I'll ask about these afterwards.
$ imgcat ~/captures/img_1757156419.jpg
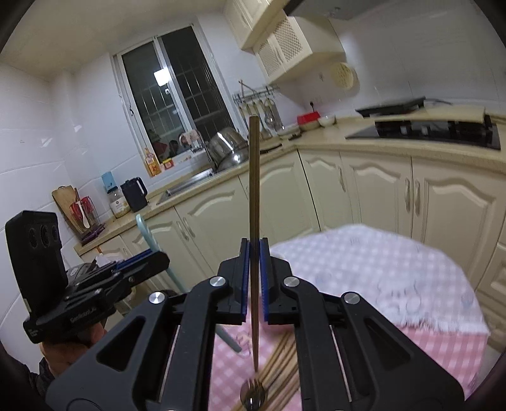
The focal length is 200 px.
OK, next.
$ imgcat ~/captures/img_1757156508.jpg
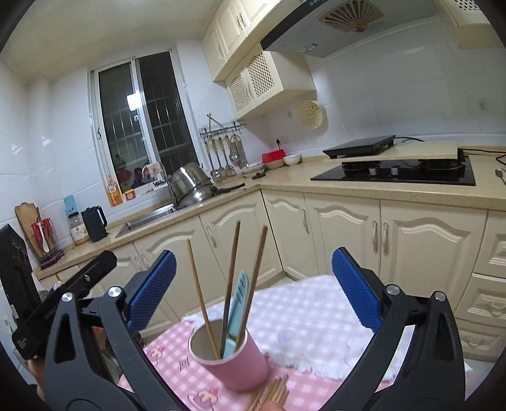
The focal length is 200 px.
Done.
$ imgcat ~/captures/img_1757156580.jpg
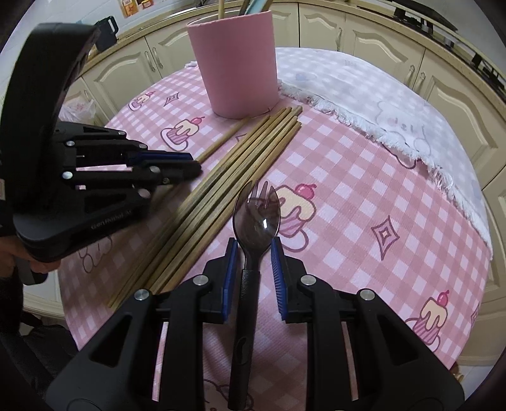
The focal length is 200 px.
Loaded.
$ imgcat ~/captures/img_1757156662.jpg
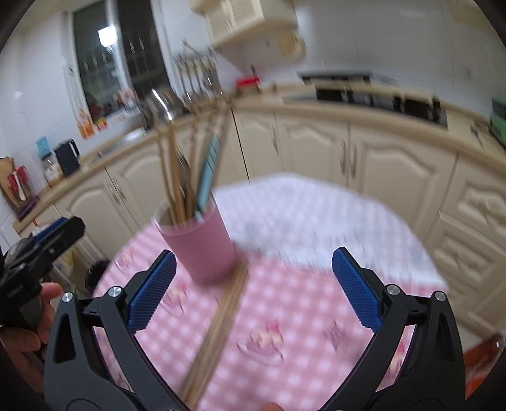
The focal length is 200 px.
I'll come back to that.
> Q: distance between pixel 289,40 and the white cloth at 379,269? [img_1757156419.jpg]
144 centimeters
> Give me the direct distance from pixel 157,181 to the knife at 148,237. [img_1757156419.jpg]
160 centimeters
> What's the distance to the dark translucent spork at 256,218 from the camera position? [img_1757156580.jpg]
13 centimeters
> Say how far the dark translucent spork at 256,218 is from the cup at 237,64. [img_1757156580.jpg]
13 centimeters
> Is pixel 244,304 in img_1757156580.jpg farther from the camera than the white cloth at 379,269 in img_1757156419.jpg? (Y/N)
N
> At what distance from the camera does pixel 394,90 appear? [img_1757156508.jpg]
76 centimeters
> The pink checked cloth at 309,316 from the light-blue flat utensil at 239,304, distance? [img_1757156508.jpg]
17 centimeters
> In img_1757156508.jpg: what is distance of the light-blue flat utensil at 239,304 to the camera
21 centimeters
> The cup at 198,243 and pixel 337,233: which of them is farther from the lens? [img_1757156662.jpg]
pixel 337,233
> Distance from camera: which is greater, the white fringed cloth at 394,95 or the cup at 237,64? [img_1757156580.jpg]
the white fringed cloth
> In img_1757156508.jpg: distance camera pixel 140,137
146 centimeters
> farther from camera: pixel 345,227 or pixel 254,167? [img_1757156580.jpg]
pixel 254,167
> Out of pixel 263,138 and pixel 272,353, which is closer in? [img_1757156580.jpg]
pixel 272,353
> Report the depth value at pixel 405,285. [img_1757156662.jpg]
18 centimeters
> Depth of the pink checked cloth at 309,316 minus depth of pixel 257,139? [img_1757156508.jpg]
-159 centimeters
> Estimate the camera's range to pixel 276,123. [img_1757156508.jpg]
176 centimeters
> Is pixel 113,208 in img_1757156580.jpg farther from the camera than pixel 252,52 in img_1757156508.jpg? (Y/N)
N
